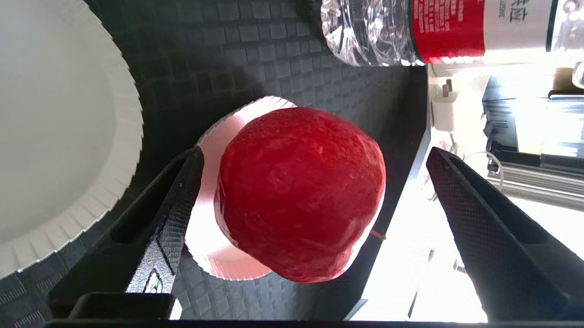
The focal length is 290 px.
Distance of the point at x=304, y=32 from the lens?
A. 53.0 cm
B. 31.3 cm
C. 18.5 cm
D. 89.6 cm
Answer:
C
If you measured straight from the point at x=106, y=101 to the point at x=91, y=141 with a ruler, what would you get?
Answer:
1.7 cm.
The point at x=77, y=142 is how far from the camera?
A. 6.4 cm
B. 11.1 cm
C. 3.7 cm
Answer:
B
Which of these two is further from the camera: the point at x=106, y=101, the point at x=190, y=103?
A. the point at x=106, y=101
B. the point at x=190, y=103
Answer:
B
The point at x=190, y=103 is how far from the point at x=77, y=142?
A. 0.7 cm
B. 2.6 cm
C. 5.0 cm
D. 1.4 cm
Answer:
C
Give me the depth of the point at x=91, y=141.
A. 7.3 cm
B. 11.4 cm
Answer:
B
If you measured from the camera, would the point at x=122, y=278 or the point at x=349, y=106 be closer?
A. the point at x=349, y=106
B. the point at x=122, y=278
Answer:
B
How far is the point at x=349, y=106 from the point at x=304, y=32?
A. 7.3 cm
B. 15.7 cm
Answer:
A
